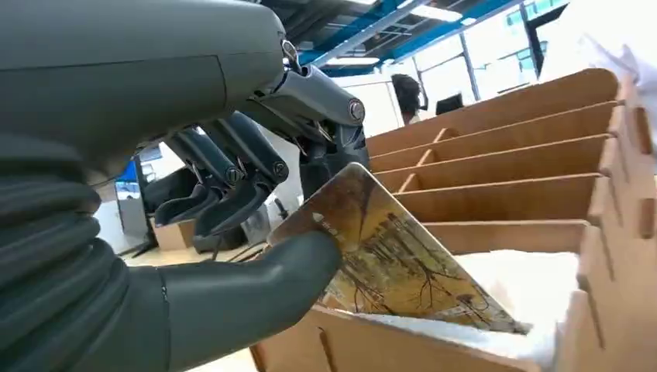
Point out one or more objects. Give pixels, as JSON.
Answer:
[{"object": "card", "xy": [388, 260]}]

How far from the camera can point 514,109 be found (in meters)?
0.20

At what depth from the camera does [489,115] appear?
21.1 cm

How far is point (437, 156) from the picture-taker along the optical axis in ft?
0.72

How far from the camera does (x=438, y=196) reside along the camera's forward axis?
173 mm

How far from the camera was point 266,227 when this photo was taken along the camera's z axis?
710 mm

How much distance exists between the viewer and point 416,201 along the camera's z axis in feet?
0.60

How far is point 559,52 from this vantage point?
2.081ft
